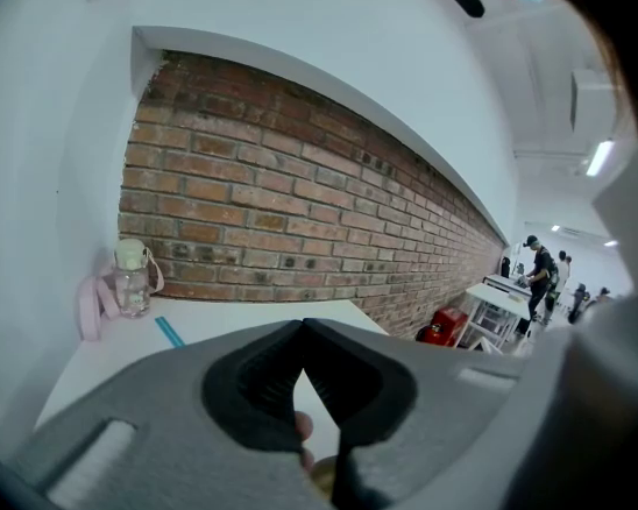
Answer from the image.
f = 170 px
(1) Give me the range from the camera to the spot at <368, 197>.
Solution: The camera is 64.2 centimetres from the spot at <368, 197>.
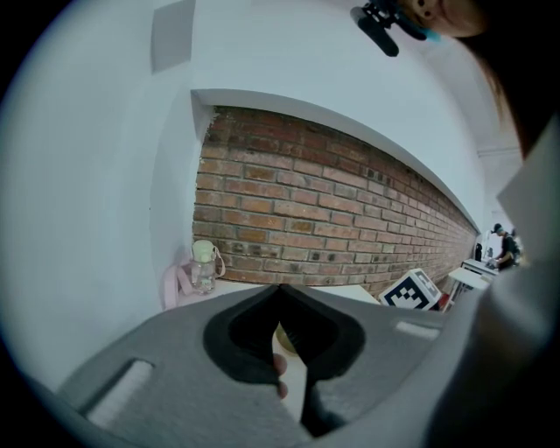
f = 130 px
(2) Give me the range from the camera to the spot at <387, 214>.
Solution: The camera is 58.1 centimetres from the spot at <387, 214>.
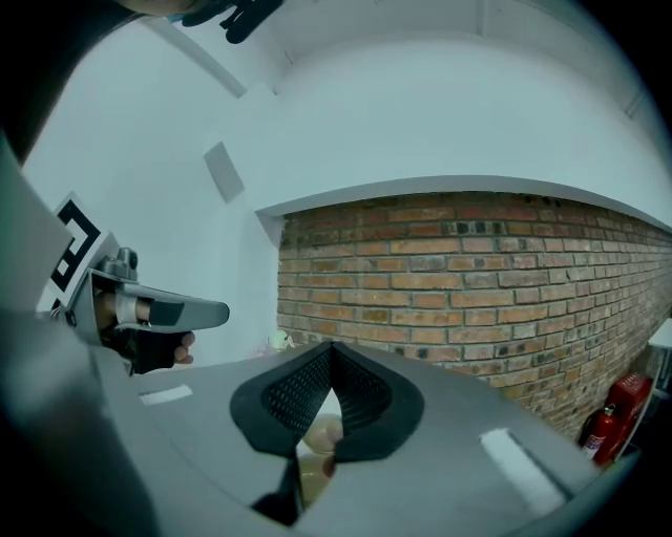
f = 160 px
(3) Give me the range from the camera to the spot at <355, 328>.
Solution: The camera is 53.5 centimetres from the spot at <355, 328>.
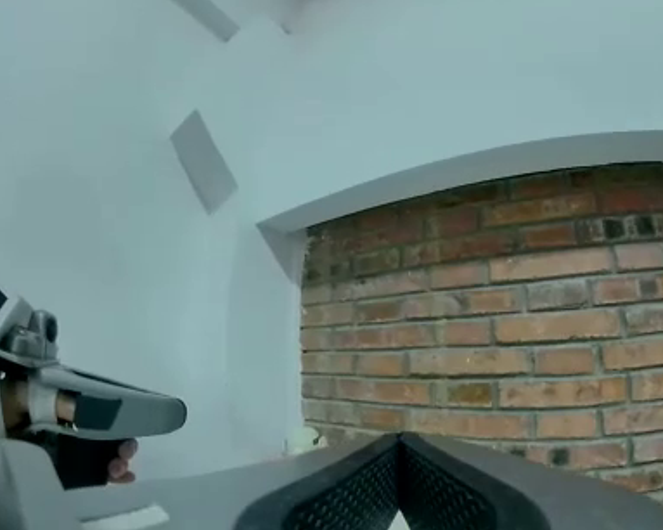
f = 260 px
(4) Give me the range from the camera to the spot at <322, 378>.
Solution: The camera is 60.7 centimetres from the spot at <322, 378>.
